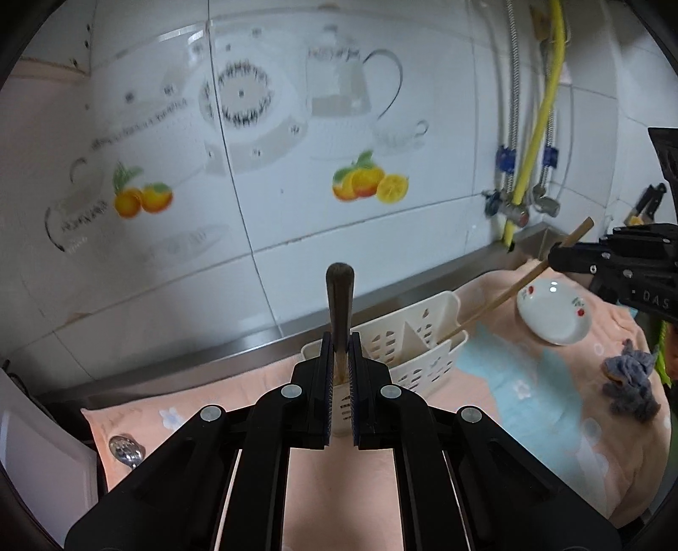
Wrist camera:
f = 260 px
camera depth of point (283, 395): 70 mm
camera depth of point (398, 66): 214 mm
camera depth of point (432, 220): 349 mm
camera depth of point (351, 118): 232 mm
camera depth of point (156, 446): 263 mm
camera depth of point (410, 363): 238 mm
